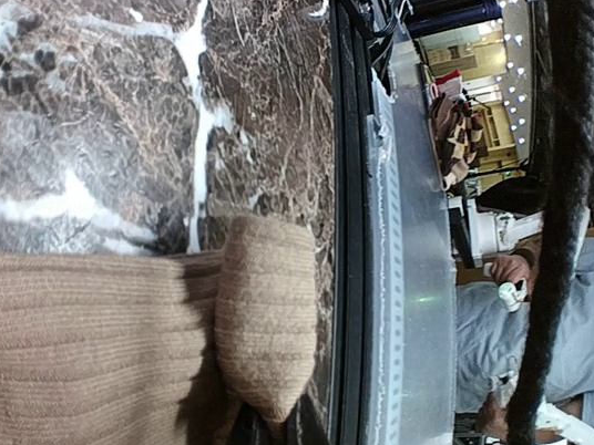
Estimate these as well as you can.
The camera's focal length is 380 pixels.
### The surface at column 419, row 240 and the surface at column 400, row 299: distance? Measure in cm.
11.1 cm

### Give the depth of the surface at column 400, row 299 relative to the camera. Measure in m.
0.282 m

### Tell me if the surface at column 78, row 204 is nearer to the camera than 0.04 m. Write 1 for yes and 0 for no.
0

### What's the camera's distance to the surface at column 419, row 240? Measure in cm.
37.5 cm

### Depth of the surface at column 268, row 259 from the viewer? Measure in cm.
8.7 cm

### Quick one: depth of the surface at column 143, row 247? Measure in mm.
89 mm

